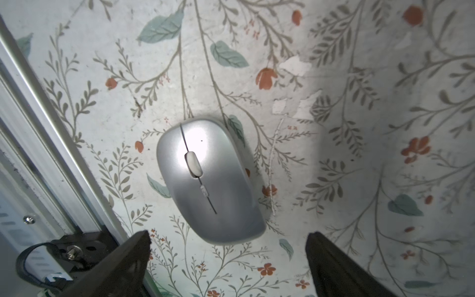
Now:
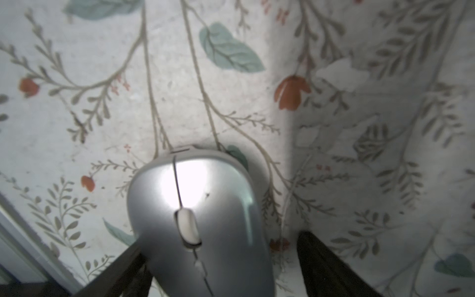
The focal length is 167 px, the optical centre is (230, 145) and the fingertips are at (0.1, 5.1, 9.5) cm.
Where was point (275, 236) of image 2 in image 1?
[265, 184]
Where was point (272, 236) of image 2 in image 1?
[263, 183]
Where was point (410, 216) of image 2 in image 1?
[359, 163]
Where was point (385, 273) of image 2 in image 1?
[352, 213]
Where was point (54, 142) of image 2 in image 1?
[121, 118]
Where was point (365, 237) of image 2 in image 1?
[330, 182]
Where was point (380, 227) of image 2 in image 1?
[340, 173]
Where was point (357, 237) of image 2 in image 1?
[325, 182]
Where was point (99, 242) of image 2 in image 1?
[142, 194]
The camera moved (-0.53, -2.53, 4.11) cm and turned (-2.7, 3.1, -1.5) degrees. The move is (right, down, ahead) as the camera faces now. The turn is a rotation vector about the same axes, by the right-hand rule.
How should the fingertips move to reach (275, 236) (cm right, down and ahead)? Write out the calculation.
Same point in image 1: (265, 184)
Lens distortion: small
Without the rotation = (265, 184) rotated by (2.7, -3.1, 1.5) degrees = (254, 176)
Parallax in y = 176 - 236 = -60 px
Pixels from centre = 176 - 145 = 31 px
Depth = (focal length * move down - pixels from centre * move ahead) / parallax = (167 * (-2.53) - 31 * 4.11) / (-60) = (-422.51 - 127.41) / (-60) = -549.92 / (-60) = 9.2 cm
Right of the camera: about 2.5 cm
Down from the camera: about 4.7 cm
Offset = (right, down, depth) - fingertips = (2.5, 4.7, 9.2) - (0.1, 5.1, 9.5) = (2.4, -0.4, -0.3) cm
Would closing now pinch that exact spot? maybe
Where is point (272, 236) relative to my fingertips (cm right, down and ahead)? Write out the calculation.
Same point in image 1: (263, 183)
Lens distortion: small
Without the rotation = (263, 183) rotated by (2.7, -3.1, 1.5) degrees = (253, 175)
Parallax in y = 175 - 236 = -61 px
Pixels from centre = 175 - 145 = 30 px
Depth = (focal length * move down - pixels from centre * move ahead) / parallax = (167 * (-2.53) - 30 * 4.11) / (-61) = (-422.51 - 123.3) / (-61) = -545.81 / (-61) = 8.9 cm
Right of the camera: about 2.3 cm
Down from the camera: about 4.5 cm
Offset = (right, down, depth) - fingertips = (2.3, 4.5, 8.9) - (0.1, 5.1, 9.5) = (2.2, -0.6, -0.6) cm
Would closing now pinch that exact spot? maybe
